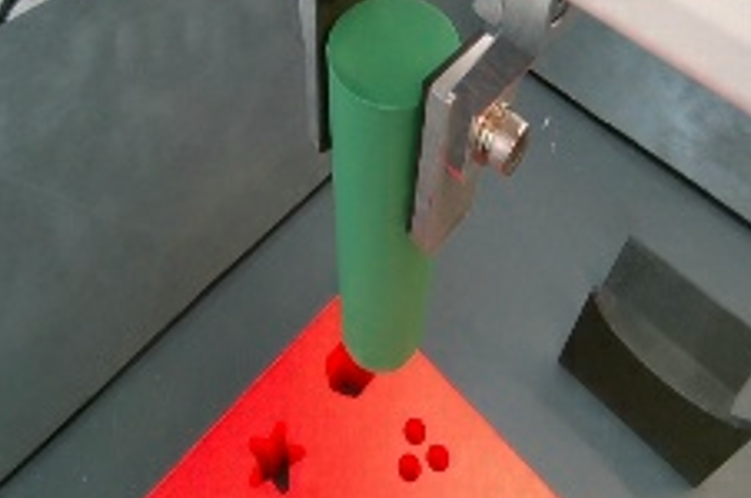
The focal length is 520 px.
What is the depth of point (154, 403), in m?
0.413
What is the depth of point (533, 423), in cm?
40.8
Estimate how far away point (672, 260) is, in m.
0.487
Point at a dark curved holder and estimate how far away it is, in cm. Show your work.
Location: (669, 350)
Edges: (619, 415), (721, 306)
Size in pixels = sqrt((721 - 619)^2 + (415 - 306)^2) = 149 px
Physical size ≈ 12.0 cm
Depth = focal length * physical size / size in pixels = 520 * 12.0 / 149 = 41.9 cm
